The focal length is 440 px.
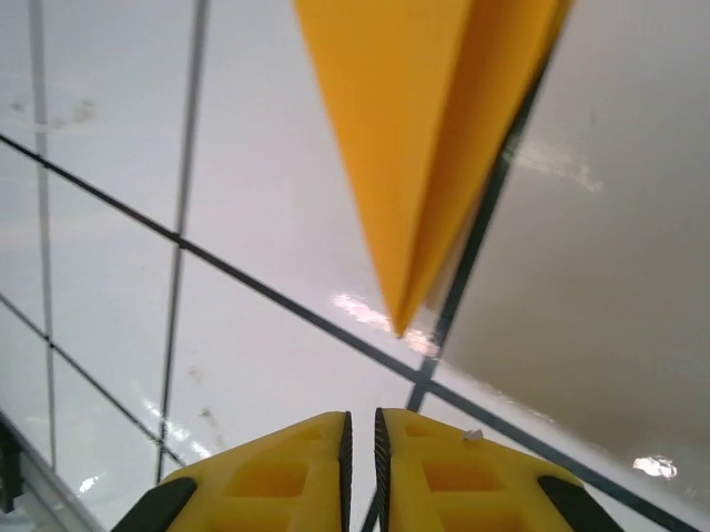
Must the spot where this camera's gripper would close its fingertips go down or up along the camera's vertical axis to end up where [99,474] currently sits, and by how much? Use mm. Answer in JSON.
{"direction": "down", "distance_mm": 79}

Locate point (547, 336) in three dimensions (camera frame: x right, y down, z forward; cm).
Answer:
(4.2, 1.4, 9.6)

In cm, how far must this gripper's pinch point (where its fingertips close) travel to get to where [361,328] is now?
3.4

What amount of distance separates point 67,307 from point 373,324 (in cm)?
17.9

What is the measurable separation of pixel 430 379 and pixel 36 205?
8.30 inches

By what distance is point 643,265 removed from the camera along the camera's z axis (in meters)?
0.083

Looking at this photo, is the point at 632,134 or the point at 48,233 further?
the point at 48,233

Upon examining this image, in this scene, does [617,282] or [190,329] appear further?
[190,329]

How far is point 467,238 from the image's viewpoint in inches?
3.96

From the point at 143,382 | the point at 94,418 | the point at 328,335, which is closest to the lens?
the point at 328,335

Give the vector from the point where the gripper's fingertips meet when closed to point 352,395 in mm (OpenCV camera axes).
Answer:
(-3, 2, 36)

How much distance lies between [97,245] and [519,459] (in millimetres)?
188

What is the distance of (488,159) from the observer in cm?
9.1

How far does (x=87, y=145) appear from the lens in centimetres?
17.7

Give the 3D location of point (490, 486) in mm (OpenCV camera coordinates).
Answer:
(21, 34, 68)

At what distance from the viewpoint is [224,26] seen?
126 mm

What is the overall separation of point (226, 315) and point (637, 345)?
0.120 metres

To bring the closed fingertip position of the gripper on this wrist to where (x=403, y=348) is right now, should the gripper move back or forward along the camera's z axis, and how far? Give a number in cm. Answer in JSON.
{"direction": "forward", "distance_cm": 2.3}

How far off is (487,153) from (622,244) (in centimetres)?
3.2

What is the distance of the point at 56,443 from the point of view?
10.44 inches

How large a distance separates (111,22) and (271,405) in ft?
0.475

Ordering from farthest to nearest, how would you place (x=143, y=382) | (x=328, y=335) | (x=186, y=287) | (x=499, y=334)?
(x=143, y=382), (x=186, y=287), (x=328, y=335), (x=499, y=334)

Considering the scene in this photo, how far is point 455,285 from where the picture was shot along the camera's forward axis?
10.5 cm

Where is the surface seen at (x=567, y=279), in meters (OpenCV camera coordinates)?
(0.044, 0.002, 0.091)

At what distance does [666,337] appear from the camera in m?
0.084

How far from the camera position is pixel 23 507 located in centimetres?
32.4
